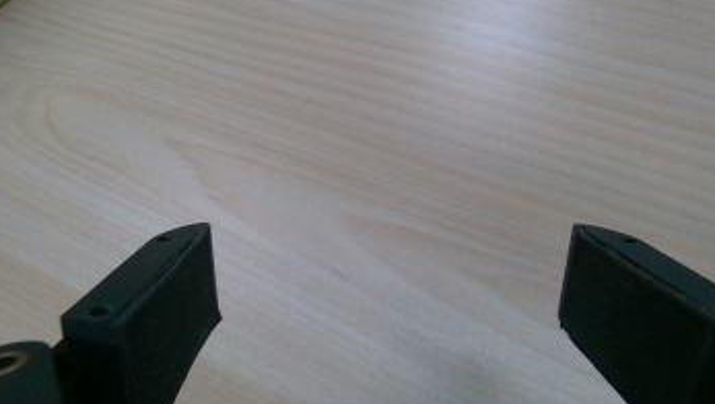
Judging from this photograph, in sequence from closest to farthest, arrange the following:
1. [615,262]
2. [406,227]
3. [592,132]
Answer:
[615,262], [406,227], [592,132]

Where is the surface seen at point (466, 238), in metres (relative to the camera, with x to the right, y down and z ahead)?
(0.039, 0.013, 0.161)

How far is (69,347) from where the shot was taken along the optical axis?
61 mm

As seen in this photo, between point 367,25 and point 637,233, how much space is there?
0.150m

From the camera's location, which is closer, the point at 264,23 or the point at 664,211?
the point at 664,211

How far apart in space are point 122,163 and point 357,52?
0.116m

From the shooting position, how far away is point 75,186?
0.179 m

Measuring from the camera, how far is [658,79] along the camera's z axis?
0.199 m

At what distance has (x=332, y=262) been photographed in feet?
0.518

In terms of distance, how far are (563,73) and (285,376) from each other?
17.2 centimetres

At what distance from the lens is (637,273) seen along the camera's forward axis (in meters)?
0.077

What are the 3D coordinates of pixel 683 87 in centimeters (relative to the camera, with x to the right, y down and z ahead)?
(13.9, -4.9, 19.5)

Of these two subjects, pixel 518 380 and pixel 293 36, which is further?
pixel 293 36

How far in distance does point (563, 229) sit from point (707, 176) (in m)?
0.063

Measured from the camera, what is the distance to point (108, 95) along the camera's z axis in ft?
0.673

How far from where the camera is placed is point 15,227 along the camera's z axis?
170mm

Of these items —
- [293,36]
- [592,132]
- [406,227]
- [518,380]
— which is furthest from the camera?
[293,36]

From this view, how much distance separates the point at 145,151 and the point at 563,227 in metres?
0.168

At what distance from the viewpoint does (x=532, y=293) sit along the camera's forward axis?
0.150m

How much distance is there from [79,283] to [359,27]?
166mm

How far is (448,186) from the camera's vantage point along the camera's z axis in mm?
173

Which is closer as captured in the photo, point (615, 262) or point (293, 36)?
point (615, 262)

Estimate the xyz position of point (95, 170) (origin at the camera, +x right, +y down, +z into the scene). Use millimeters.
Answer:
(-109, -13, 183)
